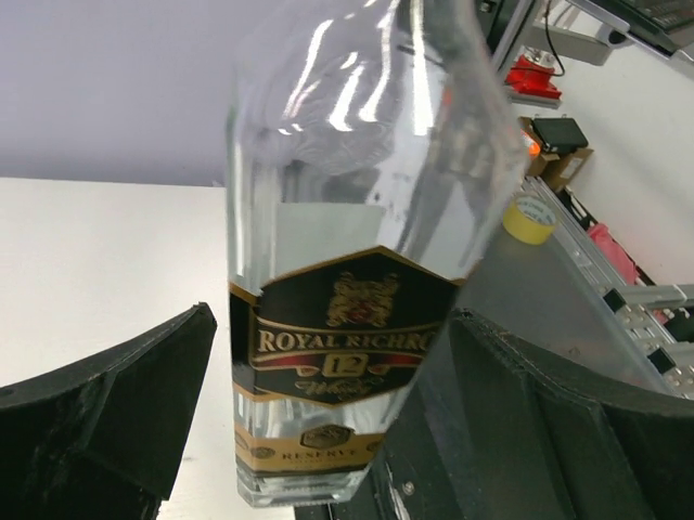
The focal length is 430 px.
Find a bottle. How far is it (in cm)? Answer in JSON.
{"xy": [376, 152], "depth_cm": 8.8}
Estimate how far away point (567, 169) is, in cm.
248.8
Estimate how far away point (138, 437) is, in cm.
9.8
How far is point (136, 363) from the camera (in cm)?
9.7
